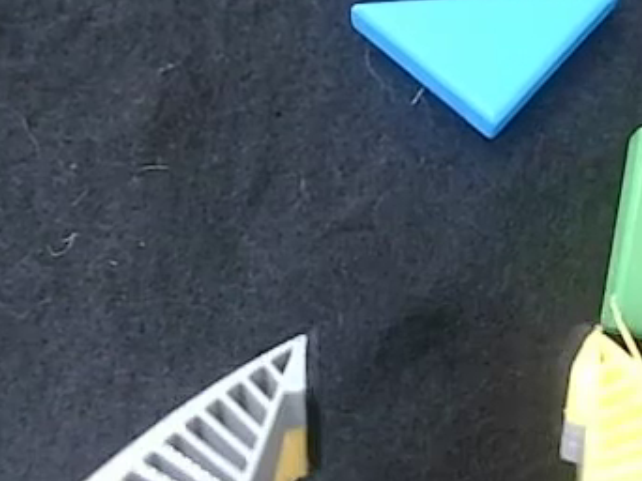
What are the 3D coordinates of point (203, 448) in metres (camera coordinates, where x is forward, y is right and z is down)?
(0.102, -0.014, 0.025)

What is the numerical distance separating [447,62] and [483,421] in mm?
63

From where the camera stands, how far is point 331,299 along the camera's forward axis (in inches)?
6.03

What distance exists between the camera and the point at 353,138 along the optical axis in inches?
6.20

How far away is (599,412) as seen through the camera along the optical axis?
118 mm

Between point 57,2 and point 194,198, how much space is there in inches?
1.91

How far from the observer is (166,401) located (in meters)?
0.15

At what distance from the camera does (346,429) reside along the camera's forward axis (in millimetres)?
149

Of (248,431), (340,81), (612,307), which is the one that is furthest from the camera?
(340,81)

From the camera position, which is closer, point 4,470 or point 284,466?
point 284,466

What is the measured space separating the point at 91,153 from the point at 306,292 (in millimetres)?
49

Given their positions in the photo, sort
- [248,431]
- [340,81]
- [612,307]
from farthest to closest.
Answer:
[340,81]
[612,307]
[248,431]

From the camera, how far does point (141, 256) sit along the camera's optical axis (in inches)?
6.24

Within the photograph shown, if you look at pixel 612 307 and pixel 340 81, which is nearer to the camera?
pixel 612 307

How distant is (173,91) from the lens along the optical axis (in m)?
0.16

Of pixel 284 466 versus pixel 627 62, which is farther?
pixel 627 62

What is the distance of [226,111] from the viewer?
6.35 inches

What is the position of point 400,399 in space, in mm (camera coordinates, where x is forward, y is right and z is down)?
(149, 14, 28)

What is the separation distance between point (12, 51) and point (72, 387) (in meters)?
0.07

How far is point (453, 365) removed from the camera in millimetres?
149

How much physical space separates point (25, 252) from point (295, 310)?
0.05 metres

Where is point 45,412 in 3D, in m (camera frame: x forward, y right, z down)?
(0.156, -0.049, 0.031)

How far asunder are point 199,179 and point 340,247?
0.03 m
